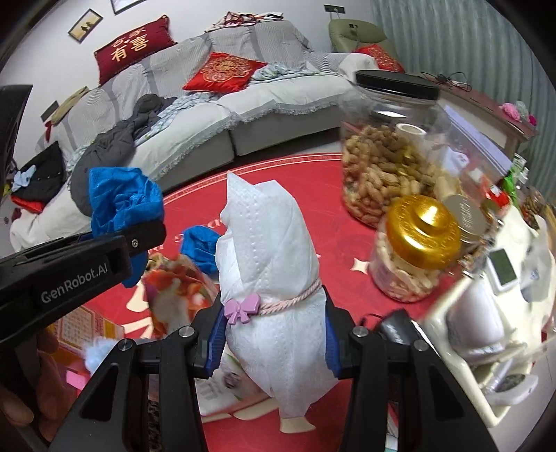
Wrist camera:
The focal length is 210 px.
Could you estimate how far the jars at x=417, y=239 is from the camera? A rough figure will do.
about 6 in
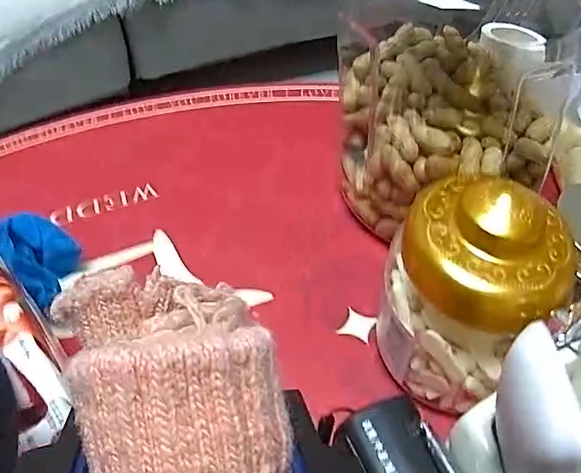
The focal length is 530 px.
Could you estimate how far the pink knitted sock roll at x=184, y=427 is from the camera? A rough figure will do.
about 3 in
